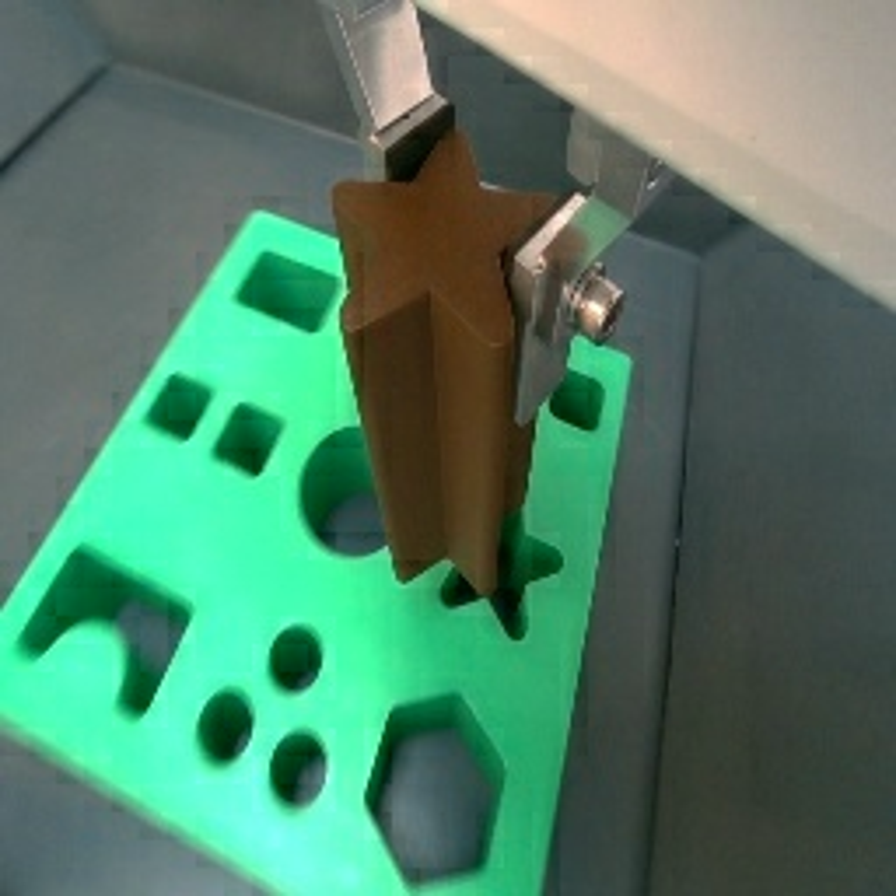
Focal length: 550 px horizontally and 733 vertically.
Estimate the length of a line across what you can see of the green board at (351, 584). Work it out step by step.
Physical span ~ 22.7 cm
Opposite edges: (86, 478), (576, 675)
Apparent span = sqrt((576 - 86)**2 + (675 - 478)**2) = 528 px
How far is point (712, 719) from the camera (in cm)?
24.4
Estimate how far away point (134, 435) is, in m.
0.259
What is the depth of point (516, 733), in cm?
21.2
